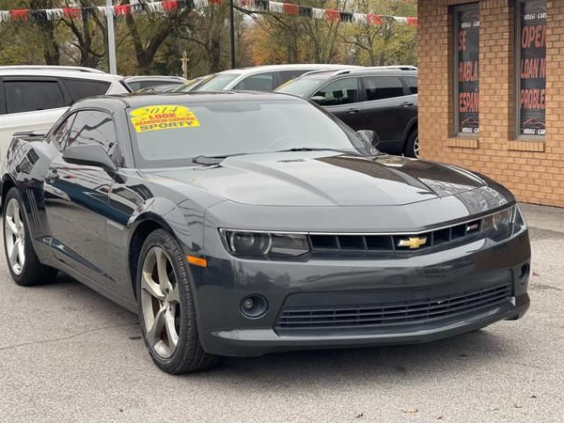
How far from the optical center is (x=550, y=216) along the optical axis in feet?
33.3

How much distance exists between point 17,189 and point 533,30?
665 centimetres

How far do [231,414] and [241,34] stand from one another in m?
52.9

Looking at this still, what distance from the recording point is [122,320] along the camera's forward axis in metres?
6.12

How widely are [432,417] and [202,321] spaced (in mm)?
1168

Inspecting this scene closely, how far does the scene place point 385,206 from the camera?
4.60 metres

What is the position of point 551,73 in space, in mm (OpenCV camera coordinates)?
(3069, -1569, 10734)

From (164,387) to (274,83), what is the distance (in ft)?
40.9

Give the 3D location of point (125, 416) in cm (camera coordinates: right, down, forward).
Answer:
(-70, 92, 423)

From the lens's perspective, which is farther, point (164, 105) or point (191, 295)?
point (164, 105)

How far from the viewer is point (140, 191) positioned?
5.14 meters

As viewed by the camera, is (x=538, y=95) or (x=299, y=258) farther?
(x=538, y=95)

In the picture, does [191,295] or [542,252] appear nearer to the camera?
[191,295]

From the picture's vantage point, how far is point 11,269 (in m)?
7.45

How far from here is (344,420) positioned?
4080mm

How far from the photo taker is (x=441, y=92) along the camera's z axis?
12.7m

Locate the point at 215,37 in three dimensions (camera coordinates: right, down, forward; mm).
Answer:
(-3120, -8210, 44228)

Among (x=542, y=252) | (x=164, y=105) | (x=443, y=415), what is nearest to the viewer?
(x=443, y=415)

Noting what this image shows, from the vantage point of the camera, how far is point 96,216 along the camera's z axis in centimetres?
564

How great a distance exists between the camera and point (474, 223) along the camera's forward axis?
4.75 meters

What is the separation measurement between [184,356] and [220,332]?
0.33 metres

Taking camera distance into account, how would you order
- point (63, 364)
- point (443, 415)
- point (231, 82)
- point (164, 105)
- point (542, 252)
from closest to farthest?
point (443, 415)
point (63, 364)
point (164, 105)
point (542, 252)
point (231, 82)

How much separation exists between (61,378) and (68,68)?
28.1 ft
